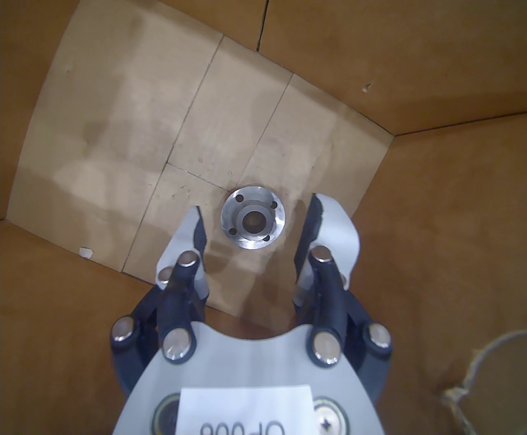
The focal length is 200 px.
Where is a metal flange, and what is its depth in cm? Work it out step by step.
Location: (253, 224)
Edge pixels: (221, 219), (284, 215)
Span in pixels = √((284 − 221)² + (219 − 215)²) = 63 px
Actual span ≈ 5.5 cm
Distance = focal length × actual span ÷ span in pixels = 200 × 5.5 ÷ 63 = 17.5 cm
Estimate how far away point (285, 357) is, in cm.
5.5
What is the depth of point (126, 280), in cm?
17.3
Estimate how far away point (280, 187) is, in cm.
17.5
